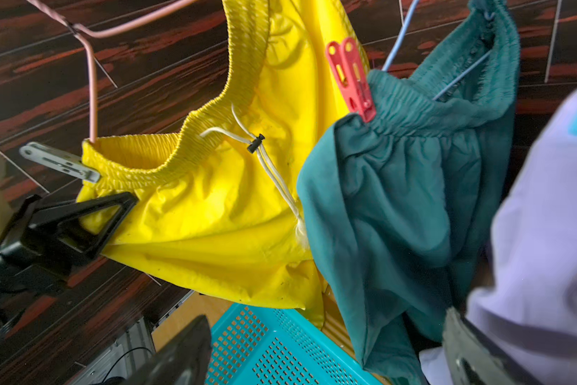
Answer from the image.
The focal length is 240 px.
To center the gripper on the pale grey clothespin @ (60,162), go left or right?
left
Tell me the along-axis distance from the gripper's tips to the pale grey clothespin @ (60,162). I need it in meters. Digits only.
0.160
